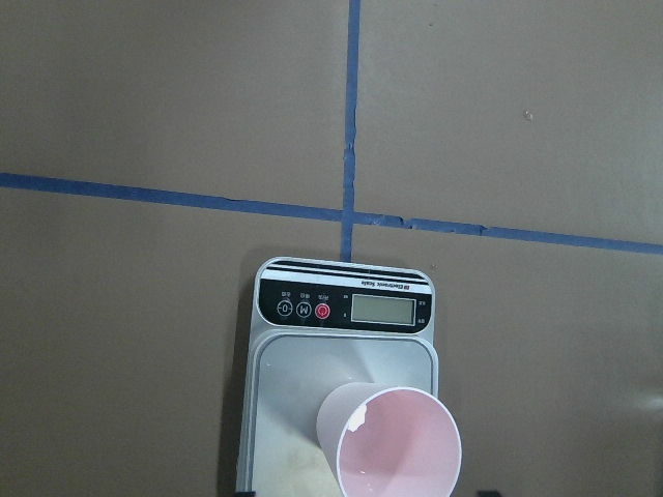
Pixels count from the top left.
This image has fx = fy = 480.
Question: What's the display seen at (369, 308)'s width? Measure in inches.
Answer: 0.8 inches

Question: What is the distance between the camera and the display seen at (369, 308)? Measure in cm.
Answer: 38.3 centimeters

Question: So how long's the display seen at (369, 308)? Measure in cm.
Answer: 5.2 centimeters

